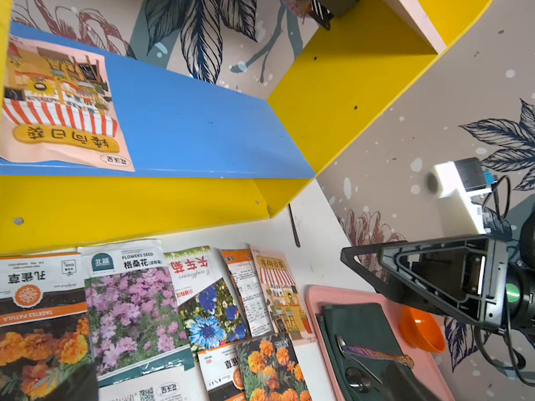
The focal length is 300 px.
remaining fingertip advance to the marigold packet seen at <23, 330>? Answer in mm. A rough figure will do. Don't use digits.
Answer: one hundred forty-eight millimetres
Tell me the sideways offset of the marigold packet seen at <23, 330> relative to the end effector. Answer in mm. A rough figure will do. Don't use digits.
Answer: left: two hundred sixteen millimetres
